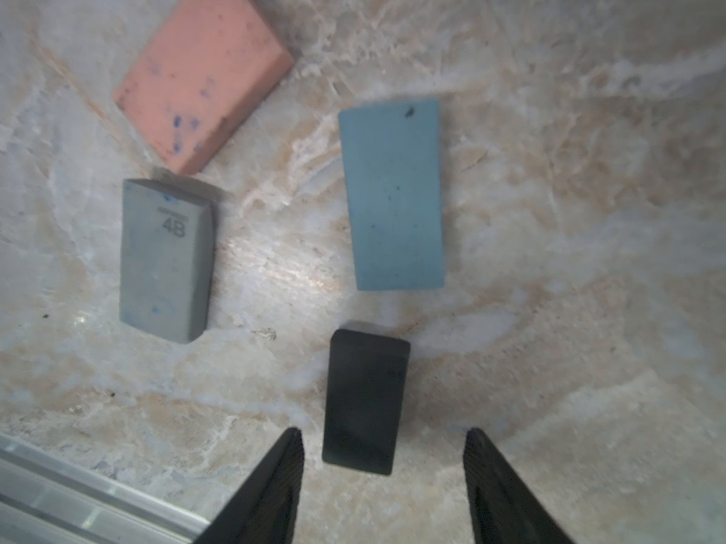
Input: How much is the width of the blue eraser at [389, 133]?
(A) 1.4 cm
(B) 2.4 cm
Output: (B)
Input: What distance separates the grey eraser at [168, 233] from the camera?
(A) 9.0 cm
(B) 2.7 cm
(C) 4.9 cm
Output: (A)
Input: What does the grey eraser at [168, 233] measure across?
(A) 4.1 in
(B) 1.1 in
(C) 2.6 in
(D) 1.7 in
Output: (B)
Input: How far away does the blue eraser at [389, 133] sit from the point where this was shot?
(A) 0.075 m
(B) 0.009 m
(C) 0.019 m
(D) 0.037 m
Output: (A)
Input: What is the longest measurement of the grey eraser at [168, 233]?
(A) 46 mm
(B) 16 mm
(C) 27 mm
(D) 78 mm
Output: (A)
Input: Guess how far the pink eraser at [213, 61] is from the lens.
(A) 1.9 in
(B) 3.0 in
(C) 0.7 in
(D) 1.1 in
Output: (B)
